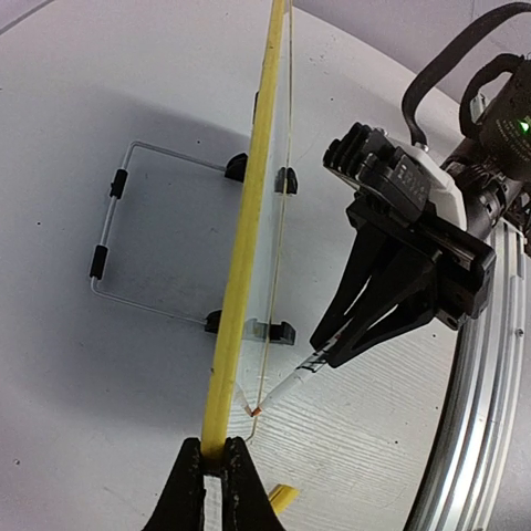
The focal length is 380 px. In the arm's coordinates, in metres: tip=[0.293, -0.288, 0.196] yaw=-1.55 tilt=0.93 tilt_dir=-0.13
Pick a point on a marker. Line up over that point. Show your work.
Marker: at (316, 360)
Going straight down, the gripper lands at: (169, 439)
Gap right in the image ≈ 0.077 m
Gap up in the image ≈ 0.045 m
Image right, in the arm's axes = (cos(yaw), sin(yaw)) = (cos(-1.55), sin(-1.55)) = (0.021, -1.000)
Image up, in the arm's axes = (-sin(yaw), cos(yaw)) = (1.000, 0.021)
Move = gap right × image right + gap up × image up = 0.077 × (0.021, -1.000) + 0.045 × (1.000, 0.021) = (0.047, -0.076) m
Goal = tip + move = (0.293, -0.288) + (0.047, -0.076) = (0.340, -0.364) m
Distance to move = √(0.047² + (-0.076)²) = 0.089 m
Lined up already (within 0.02 m)? 0.089 ≥ 0.02, so no
